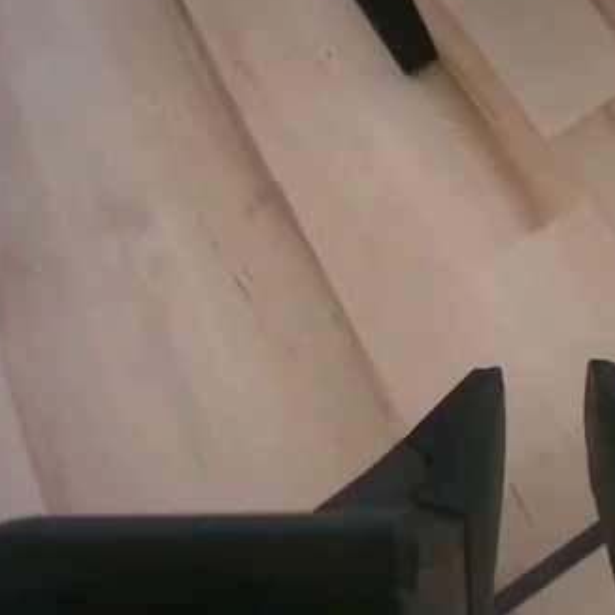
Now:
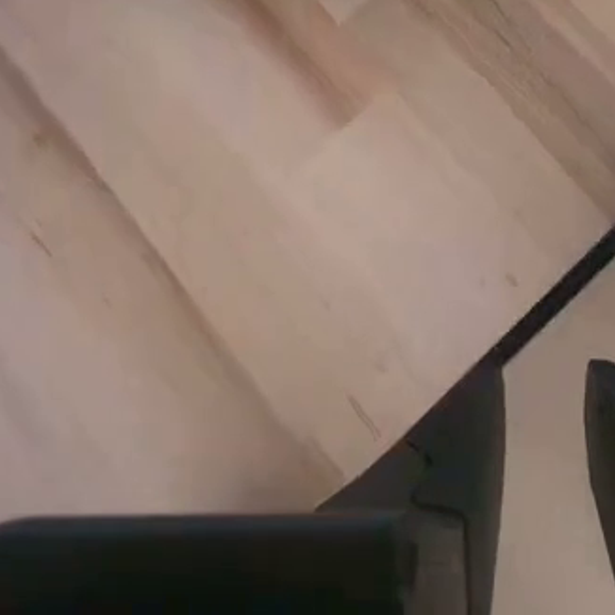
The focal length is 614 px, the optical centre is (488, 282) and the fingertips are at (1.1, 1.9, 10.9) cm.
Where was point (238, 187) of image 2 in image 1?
[431, 268]
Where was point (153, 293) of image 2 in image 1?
[336, 351]
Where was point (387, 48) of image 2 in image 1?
[588, 166]
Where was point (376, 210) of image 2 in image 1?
[558, 311]
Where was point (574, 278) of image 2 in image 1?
out of view
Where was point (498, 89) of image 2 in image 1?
out of view
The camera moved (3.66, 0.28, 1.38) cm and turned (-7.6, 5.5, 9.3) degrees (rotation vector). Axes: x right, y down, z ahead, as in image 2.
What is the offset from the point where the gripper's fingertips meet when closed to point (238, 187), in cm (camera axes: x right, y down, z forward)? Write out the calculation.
In image 1: (431, 268)
Lens distortion: small
Without the rotation = (431, 268) rotated by (7.6, -5.5, -9.3) degrees = (362, 200)
Parallax in x = 362 − 238 = 124 px
Pixels from centre = 362 − 488 = -126 px
Depth = (focal length × move right − pixels from centre × move ahead) ÷ parallax = (614 × 3.66 − (-126) × 1.38) ÷ 124 = (2247.24 − (-173.88)) ÷ 124 = 2421.12 ÷ 124 = 19.5 cm
Right of the camera = (x − centre x) × depth ÷ focal length = (238 − 488) × 19.5 ÷ 614 = -7.9 cm
Down from the camera = (y − centre y) × depth ÷ focal length = (187 − 282) × 19.5 ÷ 614 = -3.0 cm
Offset = (right, down, depth) − fingertips = (-7.9, -3.0, 19.5) − (1.1, 1.9, 10.9) = (-9.0, -4.9, 8.6) cm
If I closed now, would that point be between the fingertips? no
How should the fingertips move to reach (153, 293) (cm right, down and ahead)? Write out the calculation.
In image 1: (336, 351)
Lens distortion: small
Without the rotation = (336, 351) rotated by (7.6, -5.5, -9.3) degrees = (280, 299)
Parallax in x = 280 − 153 = 127 px
Pixels from centre = 280 − 488 = -208 px
Depth = (focal length × move right − pixels from centre × move ahead) ÷ parallax = (614 × 3.66 − (-208) × 1.38) ÷ 127 = (2247.24 − (-287.04)) ÷ 127 = 2534.28 ÷ 127 = 20.0 cm
Right of the camera = (x − centre x) × depth ÷ focal length = (153 − 488) × 20.0 ÷ 614 = -10.9 cm
Down from the camera = (y − centre y) × depth ÷ focal length = (293 − 282) × 20.0 ÷ 614 = 0.4 cm
Offset = (right, down, depth) − fingertips = (-10.9, 0.4, 20.0) − (1.1, 1.9, 10.9) = (-12.0, -1.5, 9.1) cm
If I closed now, would that point be between the fingertips? no
